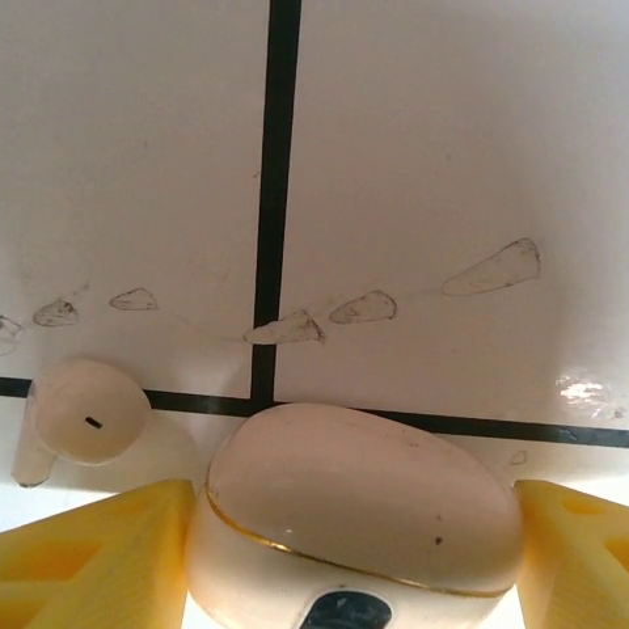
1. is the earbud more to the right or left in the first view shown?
left
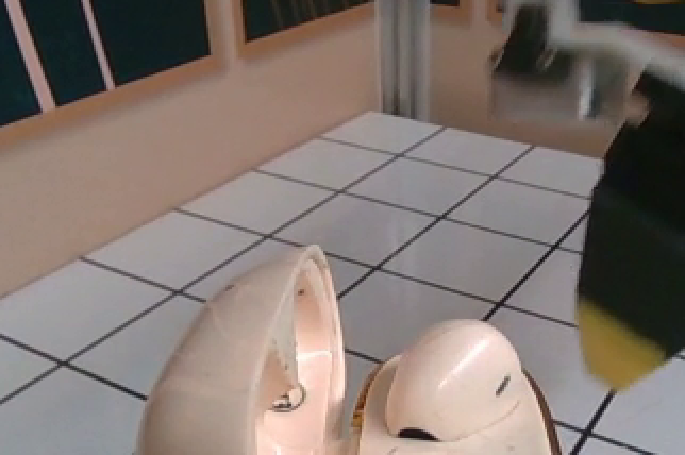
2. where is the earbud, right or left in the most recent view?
right
